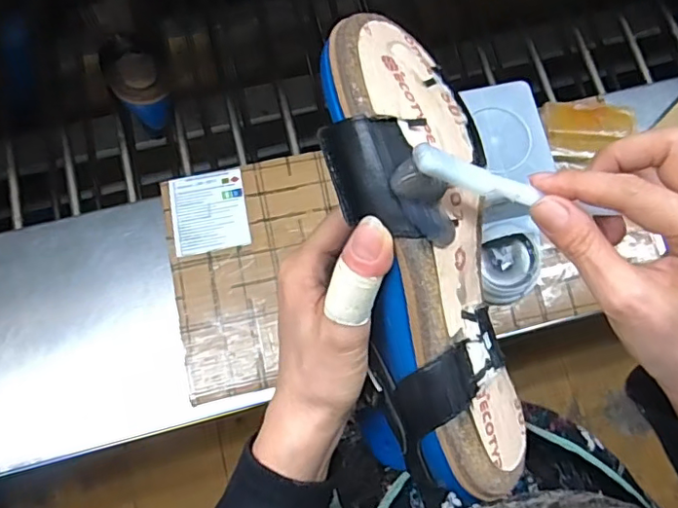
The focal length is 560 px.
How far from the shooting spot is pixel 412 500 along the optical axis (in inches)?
14.32

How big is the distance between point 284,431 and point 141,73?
501mm

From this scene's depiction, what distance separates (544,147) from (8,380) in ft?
1.838

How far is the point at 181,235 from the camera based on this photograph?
0.597 metres

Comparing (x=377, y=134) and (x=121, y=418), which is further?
(x=121, y=418)

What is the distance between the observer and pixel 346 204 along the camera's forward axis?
235mm

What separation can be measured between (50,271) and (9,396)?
0.415ft

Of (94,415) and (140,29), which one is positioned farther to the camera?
(140,29)

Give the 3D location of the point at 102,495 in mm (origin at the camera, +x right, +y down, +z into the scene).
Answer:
(-528, 546, 1330)

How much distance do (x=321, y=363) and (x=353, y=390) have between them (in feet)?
0.067

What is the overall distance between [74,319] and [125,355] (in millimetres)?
64

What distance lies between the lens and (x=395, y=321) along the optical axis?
24.8 centimetres

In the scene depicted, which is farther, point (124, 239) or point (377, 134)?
point (124, 239)

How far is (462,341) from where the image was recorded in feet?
0.818

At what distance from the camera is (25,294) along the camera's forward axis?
1.975 feet

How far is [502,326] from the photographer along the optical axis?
55.7 centimetres

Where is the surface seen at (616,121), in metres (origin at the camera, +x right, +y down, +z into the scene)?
(0.293, -0.140, 0.566)

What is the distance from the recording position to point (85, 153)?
0.962 m

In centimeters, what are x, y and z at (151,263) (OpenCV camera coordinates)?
(-19.0, 0.9, 59.6)

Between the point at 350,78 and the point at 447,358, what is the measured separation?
0.128 m

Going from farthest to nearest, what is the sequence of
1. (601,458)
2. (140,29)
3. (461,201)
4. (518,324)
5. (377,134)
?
(140,29)
(518,324)
(601,458)
(461,201)
(377,134)

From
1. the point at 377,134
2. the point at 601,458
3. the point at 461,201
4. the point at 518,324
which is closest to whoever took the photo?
the point at 377,134

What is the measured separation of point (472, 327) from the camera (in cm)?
25.6
